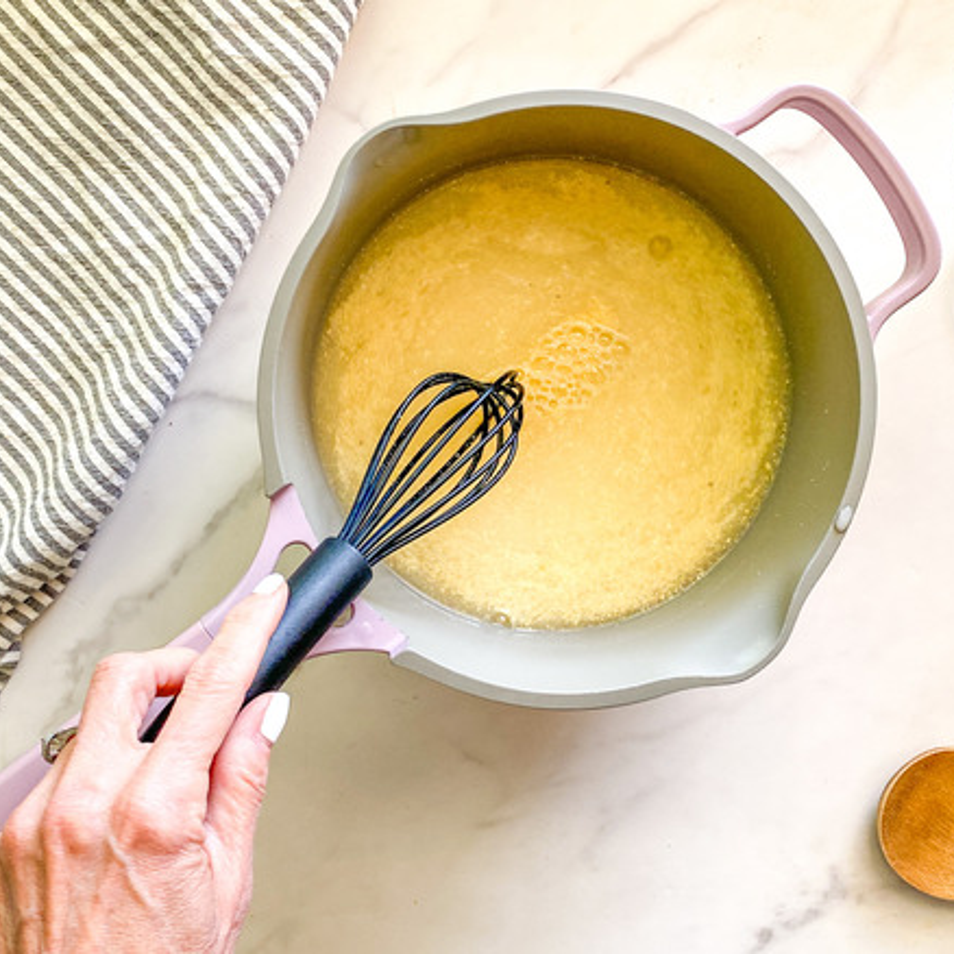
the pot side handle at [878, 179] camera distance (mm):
612
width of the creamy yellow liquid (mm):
179
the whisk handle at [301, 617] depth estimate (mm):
541
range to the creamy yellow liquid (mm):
634
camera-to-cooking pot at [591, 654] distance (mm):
618
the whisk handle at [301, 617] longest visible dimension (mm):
92
